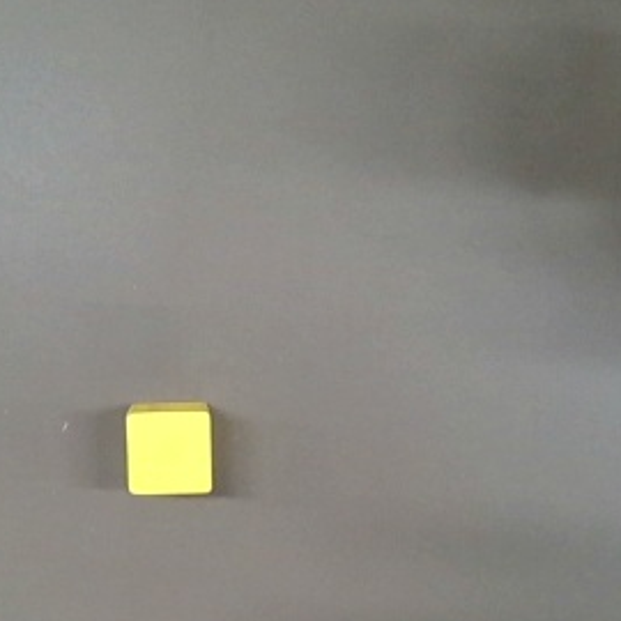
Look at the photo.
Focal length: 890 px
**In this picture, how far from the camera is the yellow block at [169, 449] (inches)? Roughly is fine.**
It's roughly 21in from the lens.

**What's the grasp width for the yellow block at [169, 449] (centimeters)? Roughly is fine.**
roughly 5cm

